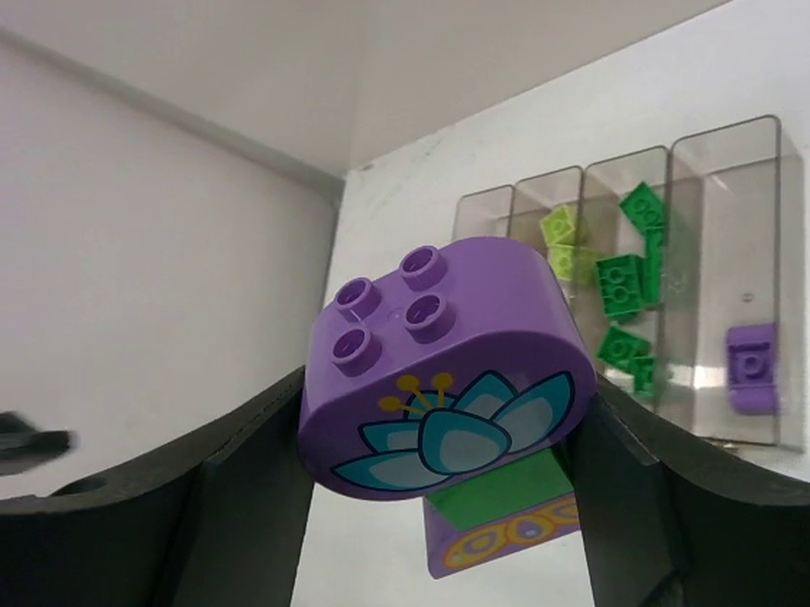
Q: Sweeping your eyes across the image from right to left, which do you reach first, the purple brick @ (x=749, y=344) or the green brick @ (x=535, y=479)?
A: the purple brick
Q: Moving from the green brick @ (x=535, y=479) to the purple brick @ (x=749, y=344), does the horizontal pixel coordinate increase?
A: yes
